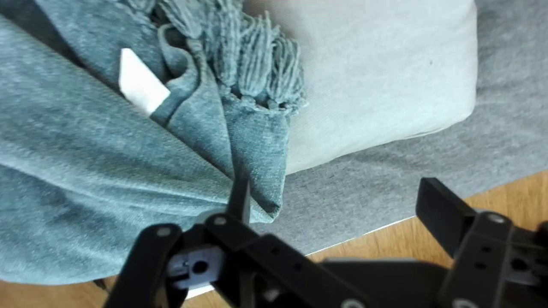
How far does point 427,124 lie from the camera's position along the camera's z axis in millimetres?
461

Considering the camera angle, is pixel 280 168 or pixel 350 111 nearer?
pixel 280 168

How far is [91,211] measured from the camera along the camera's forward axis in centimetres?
32.8

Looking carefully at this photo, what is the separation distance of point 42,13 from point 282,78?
21.2 centimetres

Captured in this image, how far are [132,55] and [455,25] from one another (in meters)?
0.360

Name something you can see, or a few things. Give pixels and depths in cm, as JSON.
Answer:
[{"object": "small white tag", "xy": [143, 81], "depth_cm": 28.3}]

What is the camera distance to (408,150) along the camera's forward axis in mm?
607

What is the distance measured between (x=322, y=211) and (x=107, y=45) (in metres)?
0.479

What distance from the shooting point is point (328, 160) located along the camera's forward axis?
0.453m

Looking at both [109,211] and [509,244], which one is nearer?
[509,244]

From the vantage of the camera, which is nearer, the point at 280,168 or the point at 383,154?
the point at 280,168

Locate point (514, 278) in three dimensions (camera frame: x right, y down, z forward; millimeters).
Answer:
(86, 44, 113)

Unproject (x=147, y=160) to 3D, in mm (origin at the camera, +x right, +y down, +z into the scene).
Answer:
(-120, 4, 295)

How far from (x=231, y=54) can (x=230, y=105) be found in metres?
0.051

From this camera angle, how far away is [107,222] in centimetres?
33.3

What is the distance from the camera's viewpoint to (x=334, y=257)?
1233mm

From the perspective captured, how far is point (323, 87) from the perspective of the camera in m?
0.370

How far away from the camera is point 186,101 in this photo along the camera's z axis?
0.970 ft
